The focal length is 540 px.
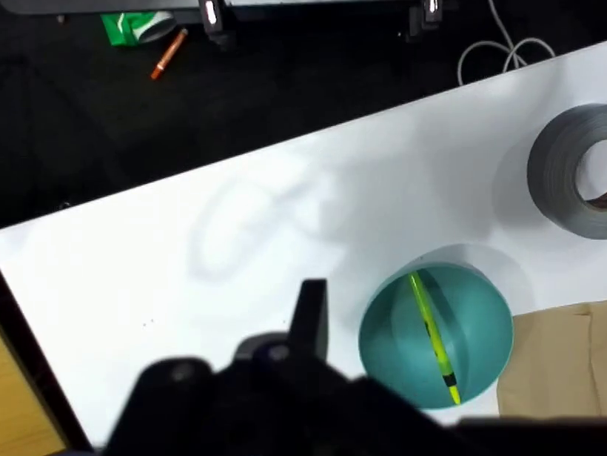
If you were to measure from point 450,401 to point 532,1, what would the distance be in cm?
101.7

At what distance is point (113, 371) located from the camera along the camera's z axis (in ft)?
2.12

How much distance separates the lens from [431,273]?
2.031 ft

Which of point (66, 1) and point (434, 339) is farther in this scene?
point (434, 339)

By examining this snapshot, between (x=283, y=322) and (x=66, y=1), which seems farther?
(x=283, y=322)

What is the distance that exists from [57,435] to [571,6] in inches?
51.66

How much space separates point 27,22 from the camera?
1260mm

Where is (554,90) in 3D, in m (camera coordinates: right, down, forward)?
(0.273, -0.150, 0.568)

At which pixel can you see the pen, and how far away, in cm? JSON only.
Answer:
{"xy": [433, 333], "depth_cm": 62.5}

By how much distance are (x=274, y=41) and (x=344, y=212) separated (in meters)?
0.77

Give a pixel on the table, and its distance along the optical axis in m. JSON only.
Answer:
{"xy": [138, 288], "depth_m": 0.622}

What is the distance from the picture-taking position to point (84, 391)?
2.141ft

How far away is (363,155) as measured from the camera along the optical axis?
58.9 centimetres

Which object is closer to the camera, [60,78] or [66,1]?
[66,1]

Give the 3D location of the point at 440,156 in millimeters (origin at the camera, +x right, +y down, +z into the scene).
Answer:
(152, -80, 589)

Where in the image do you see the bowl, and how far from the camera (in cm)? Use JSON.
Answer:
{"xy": [485, 340], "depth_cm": 61.6}

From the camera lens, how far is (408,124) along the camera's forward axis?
0.58m

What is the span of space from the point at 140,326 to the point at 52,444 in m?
0.17

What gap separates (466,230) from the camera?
2.007 ft

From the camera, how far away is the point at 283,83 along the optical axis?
1274 millimetres
